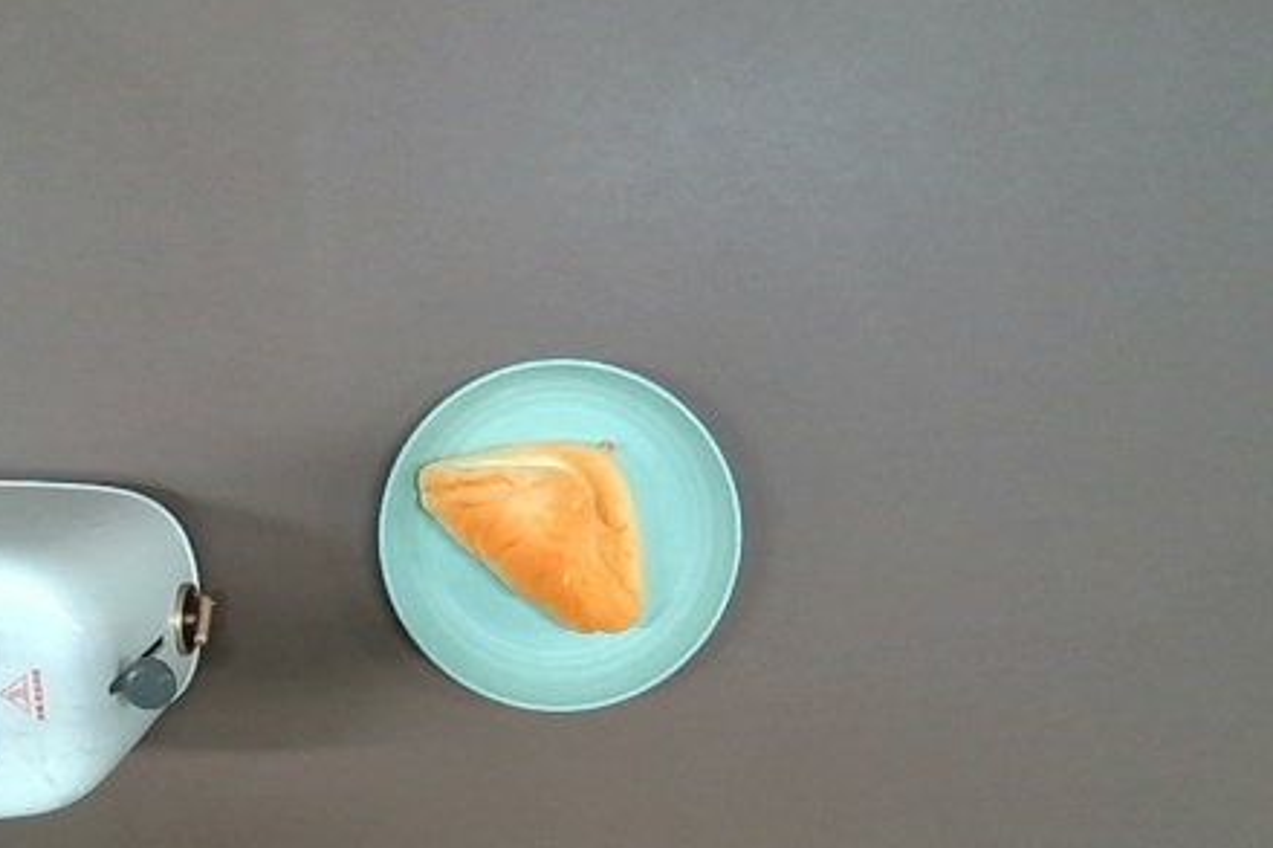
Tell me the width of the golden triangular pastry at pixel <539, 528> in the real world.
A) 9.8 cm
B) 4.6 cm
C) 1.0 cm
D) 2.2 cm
A
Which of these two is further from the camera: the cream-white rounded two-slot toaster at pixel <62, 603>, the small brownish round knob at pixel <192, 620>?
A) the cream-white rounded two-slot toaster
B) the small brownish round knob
B
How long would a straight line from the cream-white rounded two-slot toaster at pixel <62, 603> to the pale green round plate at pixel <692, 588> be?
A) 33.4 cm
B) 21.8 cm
A
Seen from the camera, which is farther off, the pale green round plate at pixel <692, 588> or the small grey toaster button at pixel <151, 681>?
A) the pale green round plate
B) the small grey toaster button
A
